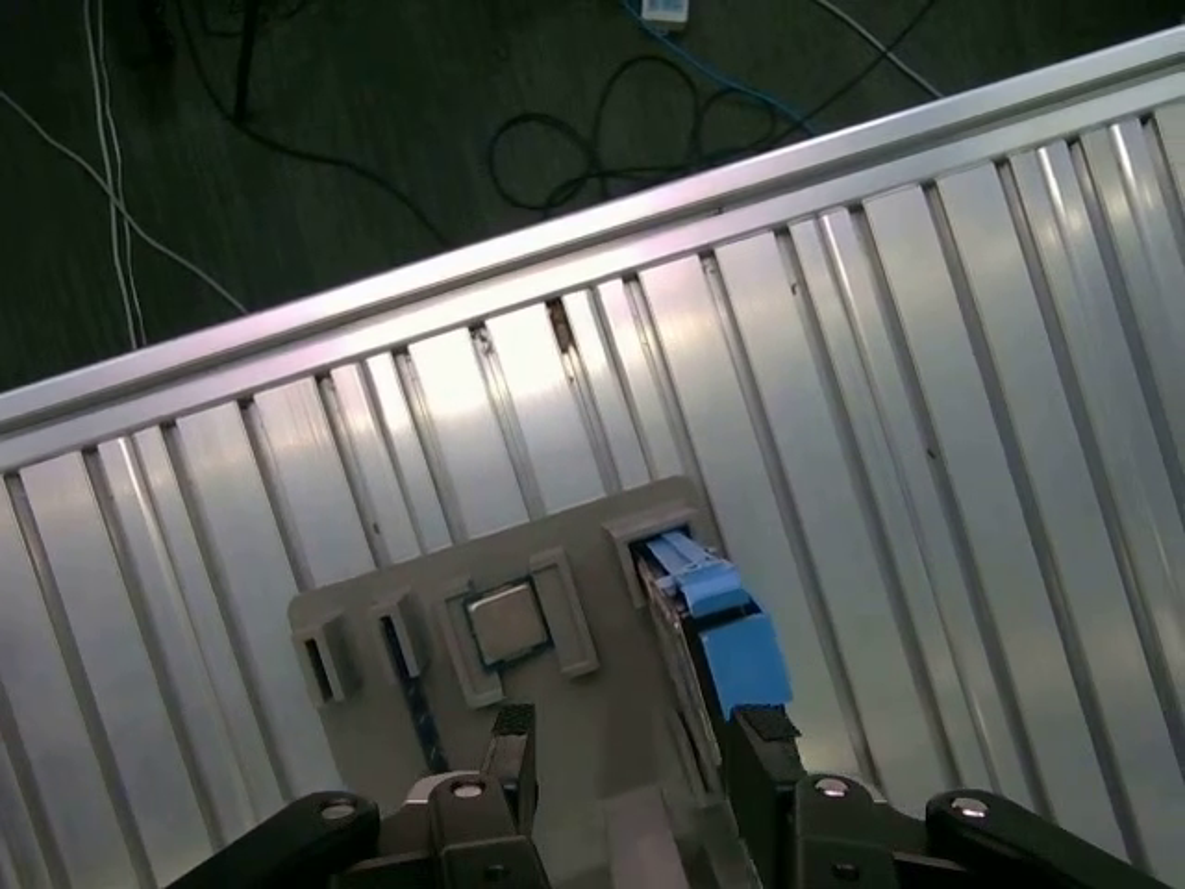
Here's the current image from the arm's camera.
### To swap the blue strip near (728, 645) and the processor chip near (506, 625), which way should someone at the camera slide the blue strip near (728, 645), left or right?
left

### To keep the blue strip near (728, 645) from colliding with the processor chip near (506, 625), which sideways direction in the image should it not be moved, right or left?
left

